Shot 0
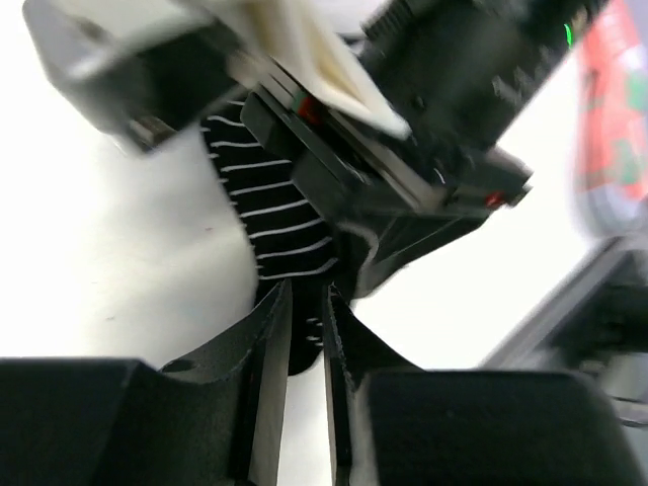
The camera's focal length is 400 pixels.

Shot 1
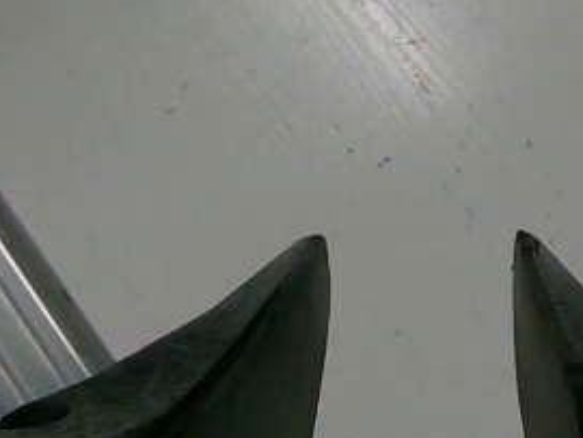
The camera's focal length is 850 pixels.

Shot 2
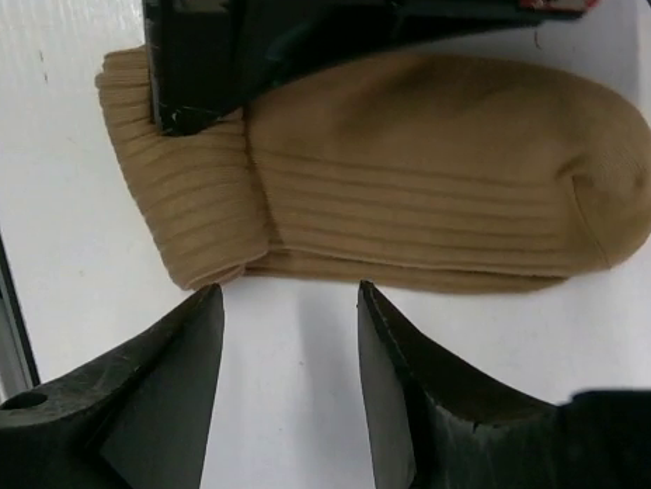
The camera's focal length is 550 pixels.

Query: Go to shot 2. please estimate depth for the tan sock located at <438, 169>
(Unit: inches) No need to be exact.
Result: 8 inches
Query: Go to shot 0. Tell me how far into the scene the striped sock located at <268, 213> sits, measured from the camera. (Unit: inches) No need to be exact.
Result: 8 inches
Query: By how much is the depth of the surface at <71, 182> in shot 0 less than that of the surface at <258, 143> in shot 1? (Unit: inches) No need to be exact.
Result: 9 inches
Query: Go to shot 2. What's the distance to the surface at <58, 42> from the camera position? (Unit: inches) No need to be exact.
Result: 8 inches
